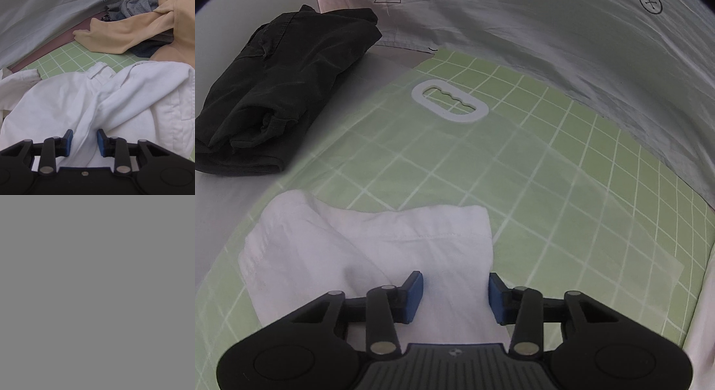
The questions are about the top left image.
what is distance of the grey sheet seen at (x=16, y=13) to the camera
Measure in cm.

23.4 centimeters

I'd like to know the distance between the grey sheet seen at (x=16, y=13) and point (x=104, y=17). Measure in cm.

28.1 centimeters

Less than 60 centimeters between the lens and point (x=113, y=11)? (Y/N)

Y

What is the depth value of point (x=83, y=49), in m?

0.342 meters

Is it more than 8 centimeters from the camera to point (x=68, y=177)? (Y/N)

N

